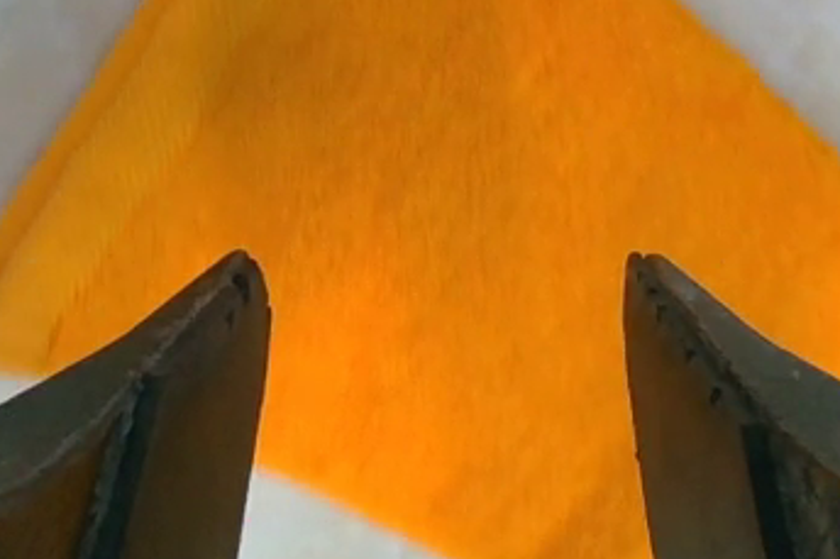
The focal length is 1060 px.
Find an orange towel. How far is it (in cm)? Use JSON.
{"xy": [416, 103], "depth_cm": 20.6}
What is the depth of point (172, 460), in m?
0.096
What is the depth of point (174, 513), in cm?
9.7
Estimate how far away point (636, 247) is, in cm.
23.3
